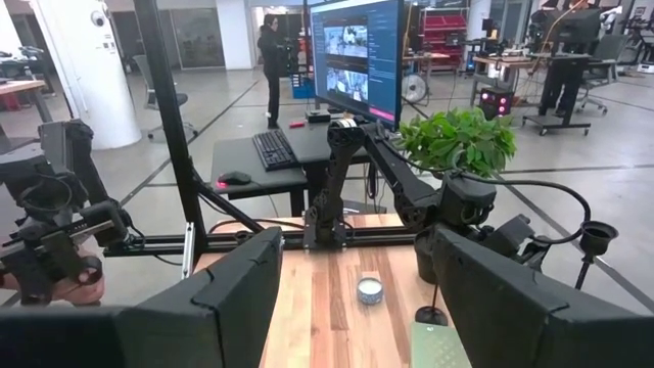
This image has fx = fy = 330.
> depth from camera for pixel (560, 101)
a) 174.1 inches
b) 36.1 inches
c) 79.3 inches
a
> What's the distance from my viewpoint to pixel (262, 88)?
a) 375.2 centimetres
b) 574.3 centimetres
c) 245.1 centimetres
b
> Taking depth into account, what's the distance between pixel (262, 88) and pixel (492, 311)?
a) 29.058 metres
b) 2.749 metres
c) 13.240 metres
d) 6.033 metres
d
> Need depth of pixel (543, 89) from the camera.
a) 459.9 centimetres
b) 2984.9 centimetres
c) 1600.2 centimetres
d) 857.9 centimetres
a
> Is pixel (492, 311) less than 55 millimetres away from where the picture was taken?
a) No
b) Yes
a
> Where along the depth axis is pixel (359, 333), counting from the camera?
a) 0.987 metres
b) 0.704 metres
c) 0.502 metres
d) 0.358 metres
b
